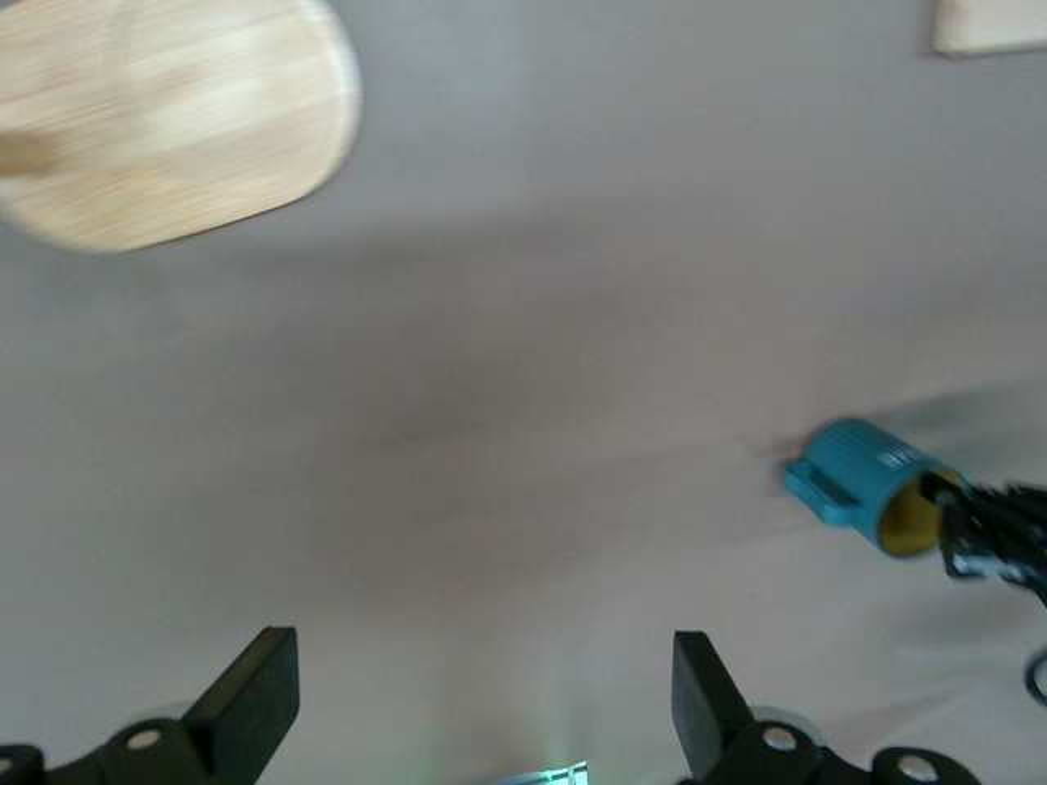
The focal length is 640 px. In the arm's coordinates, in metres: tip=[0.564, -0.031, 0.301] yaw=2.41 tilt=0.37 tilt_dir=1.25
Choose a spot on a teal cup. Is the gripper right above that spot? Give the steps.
Teal cup: at (856, 475)
Where the gripper would land: (443, 309)
Gap right in the picture ≈ 0.299 m
Gap up in the picture ≈ -0.129 m
Picture right, in the arm's axes = (cos(yaw), sin(yaw)) = (cos(2.41), sin(2.41)) = (-0.744, 0.668)
Picture up, in the arm's axes = (-sin(yaw), cos(yaw)) = (-0.668, -0.744)
Move = gap right * picture right + gap up * picture up = 0.299 * (-0.744, 0.668) + (-0.129) * (-0.668, -0.744) = (-0.136, 0.296) m
Target = tip + move = (0.564, -0.031) + (-0.136, 0.296) = (0.428, 0.265) m
Distance to move = sqrt((-0.136)^2 + 0.296^2) = 0.326 m
Lined up (within 0.02 m)? 0.326 >= 0.02, so no
